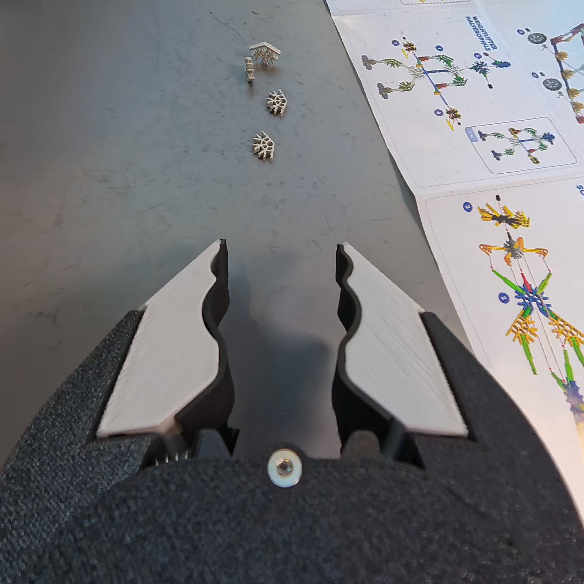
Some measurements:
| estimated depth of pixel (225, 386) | 73 millimeters. |
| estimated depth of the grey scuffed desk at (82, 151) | 178 millimeters. |
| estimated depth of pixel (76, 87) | 191 millimeters. |
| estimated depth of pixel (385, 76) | 227 millimeters. |
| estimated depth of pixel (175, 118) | 194 millimeters. |
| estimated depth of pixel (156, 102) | 195 millimeters. |
